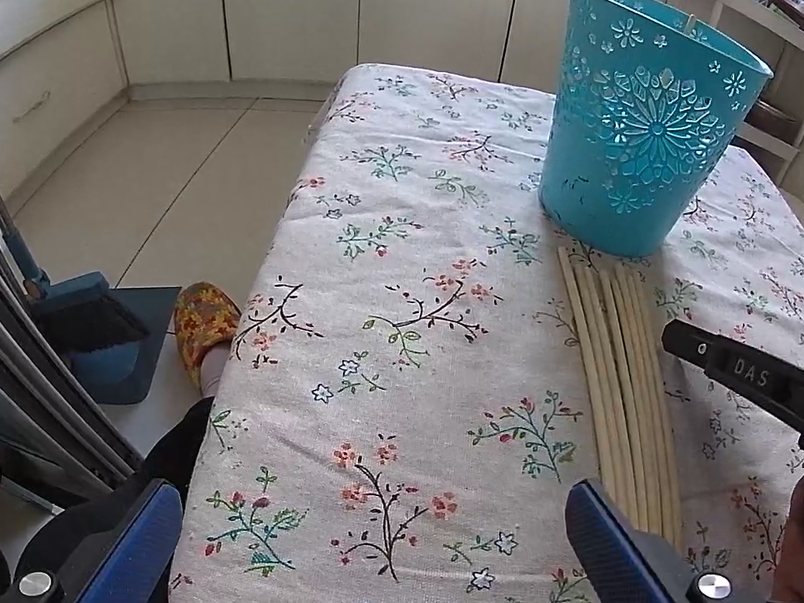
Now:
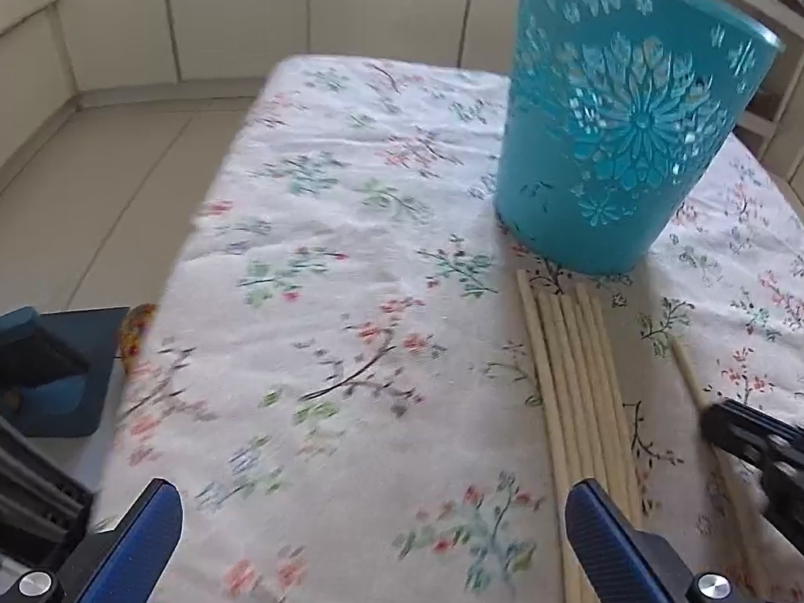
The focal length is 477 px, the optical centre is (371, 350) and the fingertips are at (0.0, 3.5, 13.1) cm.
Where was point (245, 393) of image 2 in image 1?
[346, 320]
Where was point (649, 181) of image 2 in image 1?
[663, 178]
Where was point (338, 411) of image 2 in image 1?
[422, 337]
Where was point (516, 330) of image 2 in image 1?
[557, 291]
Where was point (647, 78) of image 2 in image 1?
[661, 97]
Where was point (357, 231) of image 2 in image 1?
[430, 208]
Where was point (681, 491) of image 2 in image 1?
[689, 422]
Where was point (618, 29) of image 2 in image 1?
[641, 59]
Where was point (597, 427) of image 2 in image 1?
[623, 366]
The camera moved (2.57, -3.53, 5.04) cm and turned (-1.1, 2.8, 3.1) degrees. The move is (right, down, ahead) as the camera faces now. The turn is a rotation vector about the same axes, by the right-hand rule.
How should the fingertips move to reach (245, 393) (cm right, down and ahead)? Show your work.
In image 1: (346, 320)
Lens distortion: small
Without the rotation = (346, 320) rotated by (1.1, -2.8, -3.1) degrees = (321, 313)
Shift in y = 313 - 393 = -80 px
Pixels from centre = 313 - 350 = -37 px
Depth = (focal length * move down - pixels from centre * move ahead) / shift = (477 * (-3.53) - (-37) * 5.04) / (-80) = (-1683.81 - (-186.48)) / (-80) = -1497.33 / (-80) = 18.7 cm
Right of the camera ≈ -5.1 cm
Down from the camera ≈ 1.7 cm
Offset = (right, down, depth) - fingertips = (-5.1, 1.7, 18.7) - (0.0, 3.5, 13.1) = (-5.1, -1.8, 5.6) cm
Would closing now pinch that exact spot? no
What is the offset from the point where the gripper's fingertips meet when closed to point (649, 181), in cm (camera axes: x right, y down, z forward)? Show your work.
In image 1: (663, 178)
Lens distortion: too large to triangulate
Depth ≈ 17.9 cm
Right of the camera ≈ 12.5 cm
Down from the camera ≈ -7.6 cm
Offset = (right, down, depth) - fingertips = (12.5, -7.6, 17.9) - (0.0, 3.5, 13.1) = (12.5, -11.1, 4.8) cm
Would closing now pinch that exact spot? no
